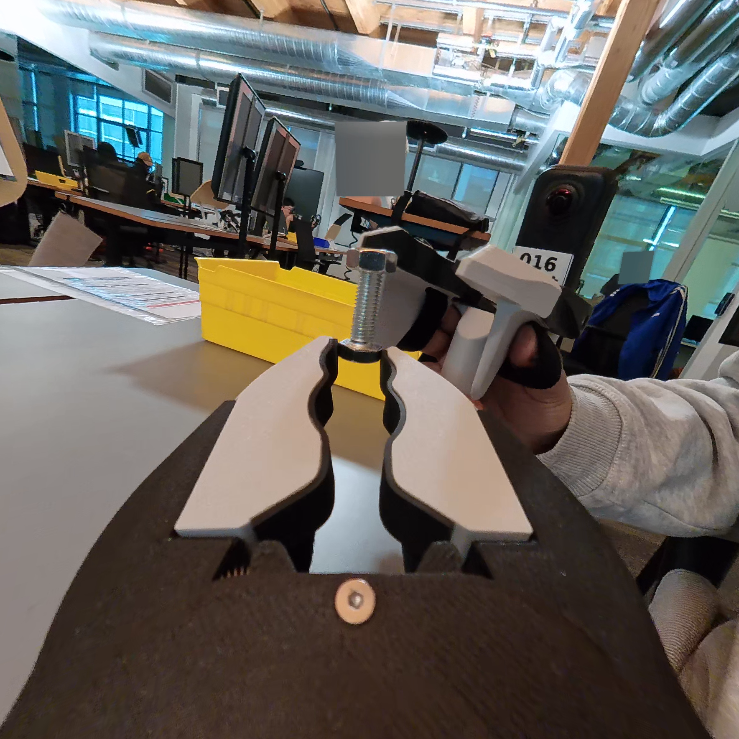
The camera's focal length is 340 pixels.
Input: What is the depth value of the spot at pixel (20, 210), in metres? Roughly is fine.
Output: 3.51m.
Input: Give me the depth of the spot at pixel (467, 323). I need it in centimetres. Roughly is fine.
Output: 19cm.
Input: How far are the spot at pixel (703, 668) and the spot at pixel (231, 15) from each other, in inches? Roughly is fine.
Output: 249in.
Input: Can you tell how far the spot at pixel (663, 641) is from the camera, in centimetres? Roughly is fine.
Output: 24cm.
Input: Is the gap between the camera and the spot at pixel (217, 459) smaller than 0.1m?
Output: Yep.
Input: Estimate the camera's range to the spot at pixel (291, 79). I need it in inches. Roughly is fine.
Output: 188in.
